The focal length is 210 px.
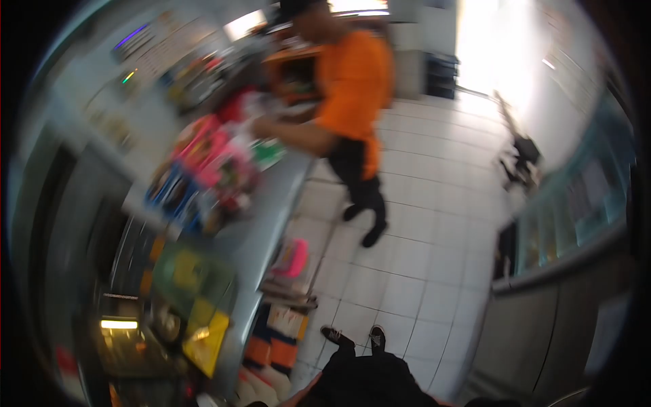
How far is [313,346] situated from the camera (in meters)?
1.347

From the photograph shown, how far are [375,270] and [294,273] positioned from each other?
0.626 metres

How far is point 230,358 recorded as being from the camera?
2.153 feet

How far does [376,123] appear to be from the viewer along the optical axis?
31.08 inches

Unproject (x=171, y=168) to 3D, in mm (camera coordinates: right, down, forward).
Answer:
(-761, -202, 813)

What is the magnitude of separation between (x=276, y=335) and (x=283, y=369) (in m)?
0.263

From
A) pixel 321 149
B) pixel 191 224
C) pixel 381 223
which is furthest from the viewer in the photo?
pixel 381 223

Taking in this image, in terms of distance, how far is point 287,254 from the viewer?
1397mm

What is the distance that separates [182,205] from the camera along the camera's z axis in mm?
922

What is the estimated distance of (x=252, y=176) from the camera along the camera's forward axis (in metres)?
1.042

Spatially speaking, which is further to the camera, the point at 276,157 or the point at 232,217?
the point at 276,157

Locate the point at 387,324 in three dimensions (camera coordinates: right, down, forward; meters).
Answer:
(0.459, 0.846, 1.297)

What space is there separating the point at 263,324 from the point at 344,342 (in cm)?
59.3

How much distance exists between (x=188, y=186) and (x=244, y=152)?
0.395m

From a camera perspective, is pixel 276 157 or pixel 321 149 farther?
pixel 276 157

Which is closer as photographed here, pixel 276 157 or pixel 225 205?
pixel 225 205

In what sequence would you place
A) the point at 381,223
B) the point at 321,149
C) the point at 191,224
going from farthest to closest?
1. the point at 381,223
2. the point at 191,224
3. the point at 321,149

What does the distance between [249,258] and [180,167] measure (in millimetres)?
594

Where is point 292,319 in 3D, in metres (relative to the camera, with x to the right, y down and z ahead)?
(-0.221, 0.773, 1.291)

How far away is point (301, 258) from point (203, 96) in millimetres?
2466

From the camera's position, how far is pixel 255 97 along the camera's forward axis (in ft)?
2.329

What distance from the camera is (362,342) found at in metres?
1.279

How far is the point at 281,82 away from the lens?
7.853ft
